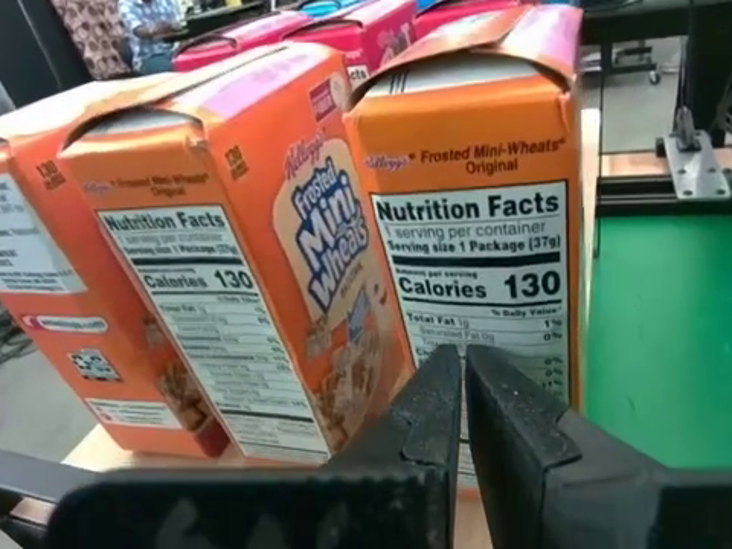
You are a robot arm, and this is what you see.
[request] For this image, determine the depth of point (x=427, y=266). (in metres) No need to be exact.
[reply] About 0.10 metres.
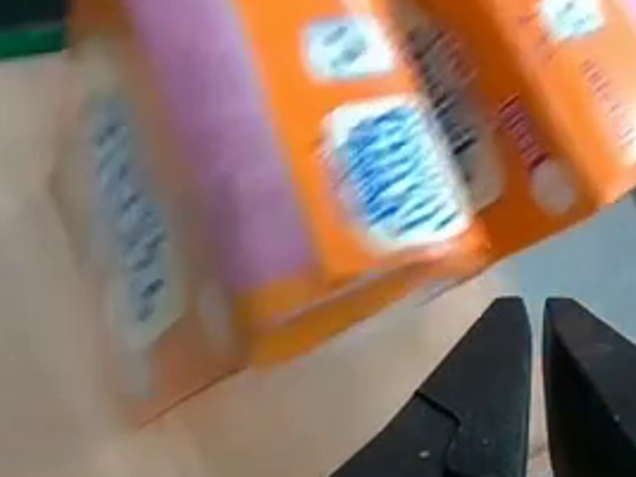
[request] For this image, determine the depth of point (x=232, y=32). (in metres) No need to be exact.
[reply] About 0.11 metres.
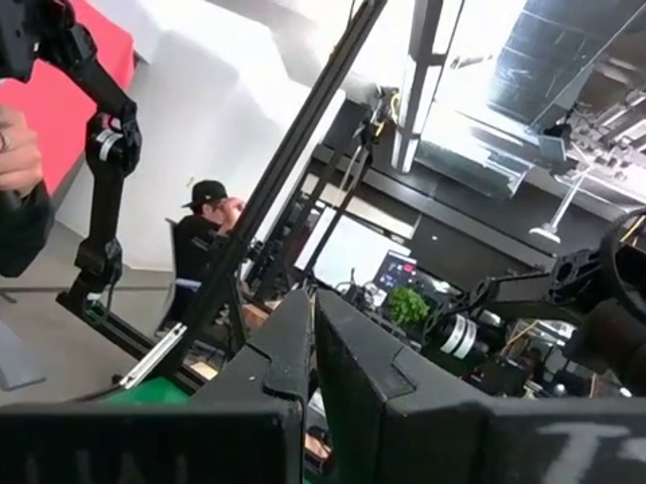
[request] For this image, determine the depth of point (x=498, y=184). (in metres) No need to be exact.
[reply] About 4.17 metres.
